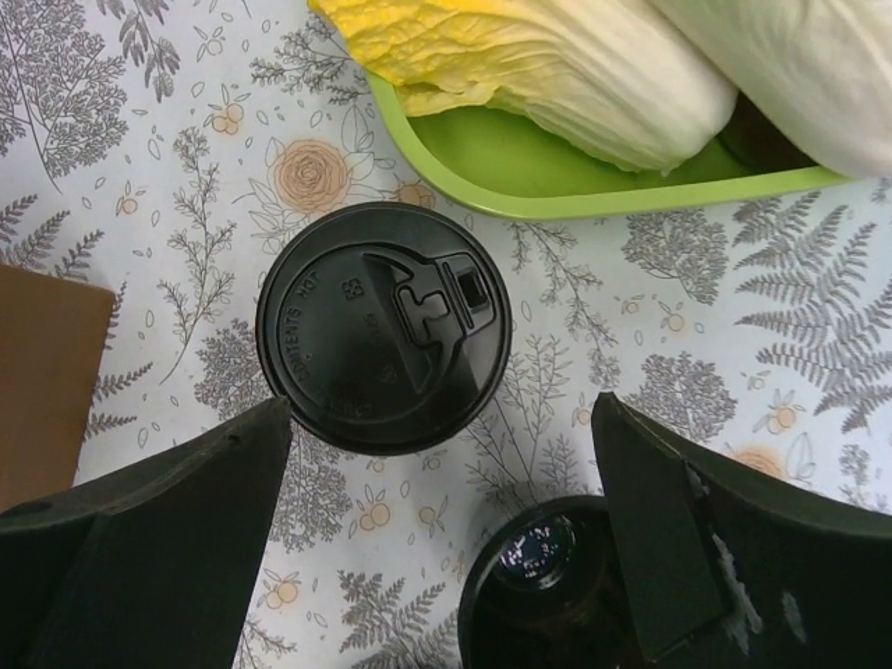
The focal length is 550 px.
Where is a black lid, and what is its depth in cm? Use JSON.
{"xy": [385, 312], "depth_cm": 18.5}
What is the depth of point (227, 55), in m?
0.286
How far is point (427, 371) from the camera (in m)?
0.185
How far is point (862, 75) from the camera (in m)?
0.175
